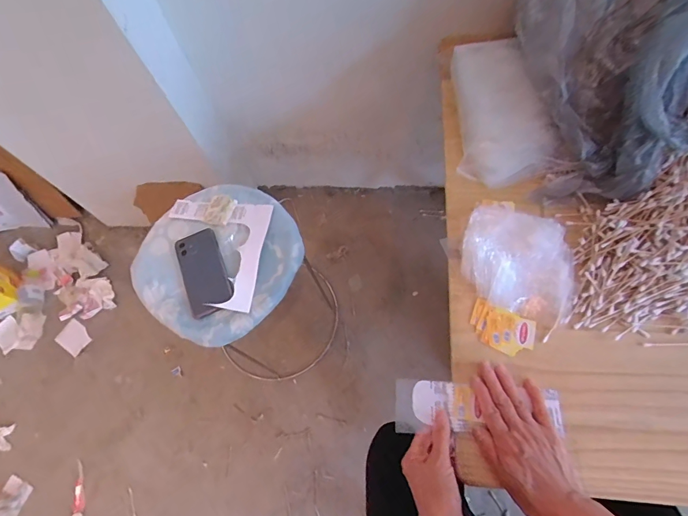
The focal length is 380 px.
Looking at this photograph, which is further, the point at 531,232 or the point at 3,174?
the point at 3,174

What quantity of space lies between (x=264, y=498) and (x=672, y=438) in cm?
81.9

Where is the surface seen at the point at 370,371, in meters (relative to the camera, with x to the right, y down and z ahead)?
(0.070, 0.301, 1.014)

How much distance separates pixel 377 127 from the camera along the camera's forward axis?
3.458 feet

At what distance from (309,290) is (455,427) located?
67.7cm

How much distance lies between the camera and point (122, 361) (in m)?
1.081

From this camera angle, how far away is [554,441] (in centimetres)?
43.4

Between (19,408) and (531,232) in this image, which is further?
(19,408)

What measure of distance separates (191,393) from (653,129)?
1.108 meters

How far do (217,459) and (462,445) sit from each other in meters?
0.728

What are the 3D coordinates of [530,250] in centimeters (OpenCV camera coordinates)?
(26.0, -1.1, 53.3)

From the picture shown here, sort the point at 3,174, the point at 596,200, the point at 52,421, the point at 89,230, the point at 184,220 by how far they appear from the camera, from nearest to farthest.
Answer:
1. the point at 596,200
2. the point at 184,220
3. the point at 52,421
4. the point at 3,174
5. the point at 89,230

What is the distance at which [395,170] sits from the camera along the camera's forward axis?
116.1 centimetres

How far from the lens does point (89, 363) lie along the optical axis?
3.565 feet

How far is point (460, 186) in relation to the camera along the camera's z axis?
0.596m

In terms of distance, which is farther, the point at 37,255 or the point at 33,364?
the point at 37,255

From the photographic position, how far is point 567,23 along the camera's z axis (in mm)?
490

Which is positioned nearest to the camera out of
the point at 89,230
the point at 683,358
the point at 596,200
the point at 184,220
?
the point at 683,358

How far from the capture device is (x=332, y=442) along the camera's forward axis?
0.943 metres

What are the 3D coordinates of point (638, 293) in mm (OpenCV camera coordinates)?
(381, 46, 494)

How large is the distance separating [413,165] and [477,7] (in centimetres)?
41.9

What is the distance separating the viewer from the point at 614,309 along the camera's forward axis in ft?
1.642

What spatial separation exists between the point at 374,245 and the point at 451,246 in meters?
0.617
